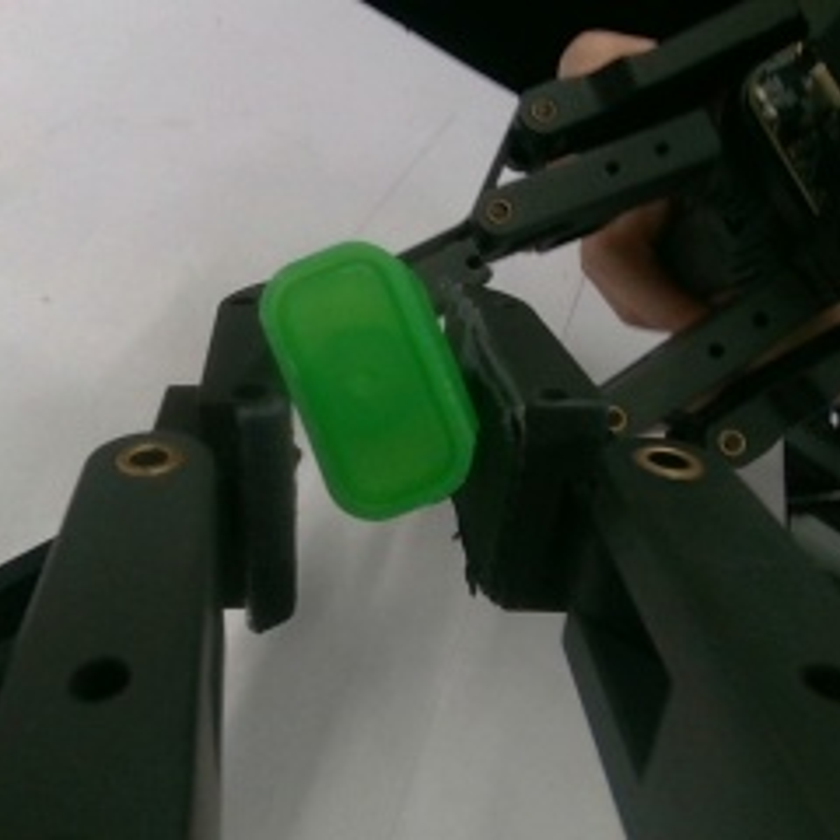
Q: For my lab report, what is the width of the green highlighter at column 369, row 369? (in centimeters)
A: 1.8 cm
